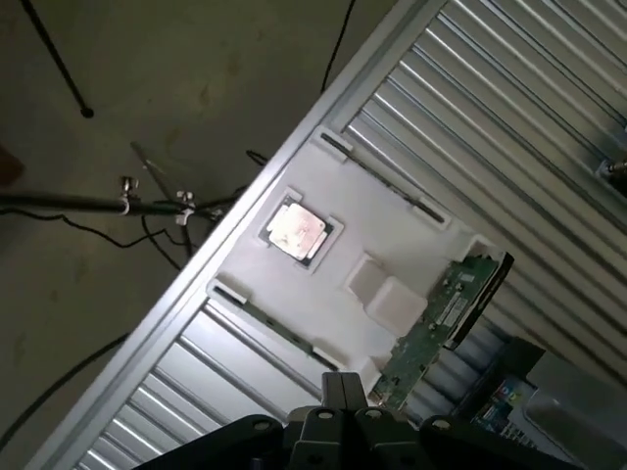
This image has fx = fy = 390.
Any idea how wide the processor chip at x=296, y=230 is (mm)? ~51 mm
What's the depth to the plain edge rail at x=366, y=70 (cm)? ~36.9 cm
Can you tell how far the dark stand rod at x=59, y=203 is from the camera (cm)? ~37.9 cm
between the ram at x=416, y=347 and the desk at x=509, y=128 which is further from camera the desk
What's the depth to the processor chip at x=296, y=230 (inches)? ~13.7 in
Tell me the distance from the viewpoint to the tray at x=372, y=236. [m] ~0.364 m
